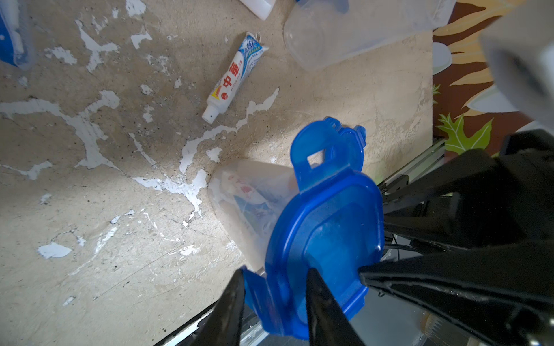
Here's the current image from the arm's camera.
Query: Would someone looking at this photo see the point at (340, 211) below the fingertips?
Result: no
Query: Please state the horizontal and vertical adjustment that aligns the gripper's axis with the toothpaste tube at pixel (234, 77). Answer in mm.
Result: 39 mm to the left, then 78 mm up
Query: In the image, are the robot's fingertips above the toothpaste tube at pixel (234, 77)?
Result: no
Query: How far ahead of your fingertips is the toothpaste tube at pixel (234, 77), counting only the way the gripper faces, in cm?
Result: 14 cm
